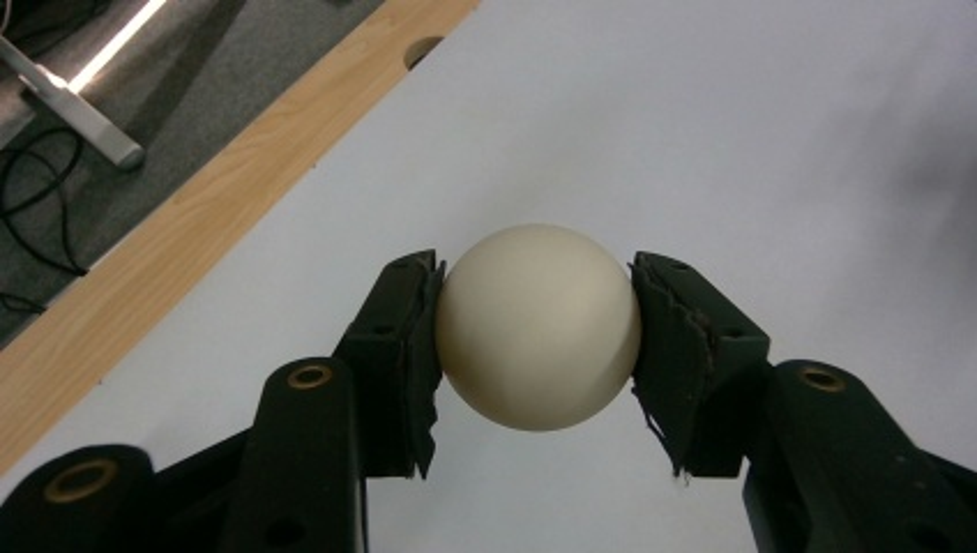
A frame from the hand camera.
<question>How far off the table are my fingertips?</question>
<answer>18.9 cm.</answer>
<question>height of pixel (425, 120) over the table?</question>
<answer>0.0 cm.</answer>
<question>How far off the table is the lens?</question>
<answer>29.6 cm.</answer>
